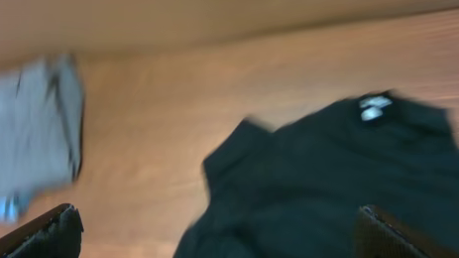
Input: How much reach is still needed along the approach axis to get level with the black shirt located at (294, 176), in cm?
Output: around 33.9 cm
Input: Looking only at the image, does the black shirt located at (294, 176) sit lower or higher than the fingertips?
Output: higher
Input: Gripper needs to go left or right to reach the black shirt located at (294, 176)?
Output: right
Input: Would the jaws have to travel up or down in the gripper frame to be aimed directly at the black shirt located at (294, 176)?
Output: down
